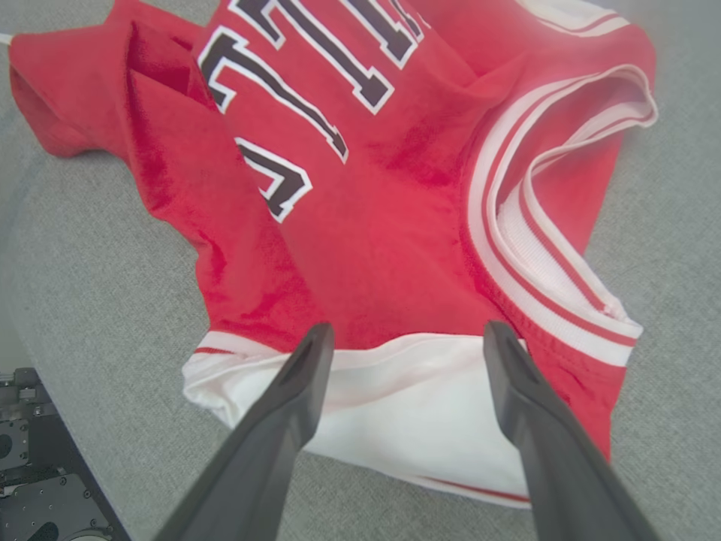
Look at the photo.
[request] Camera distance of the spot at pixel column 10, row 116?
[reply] 25.4 cm
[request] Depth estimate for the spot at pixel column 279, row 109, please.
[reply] 12.9 cm
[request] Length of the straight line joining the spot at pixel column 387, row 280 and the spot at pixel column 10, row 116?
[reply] 28.5 cm
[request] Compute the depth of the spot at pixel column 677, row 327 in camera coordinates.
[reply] 14.3 cm
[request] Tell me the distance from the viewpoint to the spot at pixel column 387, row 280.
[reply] 13.0 cm
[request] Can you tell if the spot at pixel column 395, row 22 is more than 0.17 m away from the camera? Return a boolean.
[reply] False
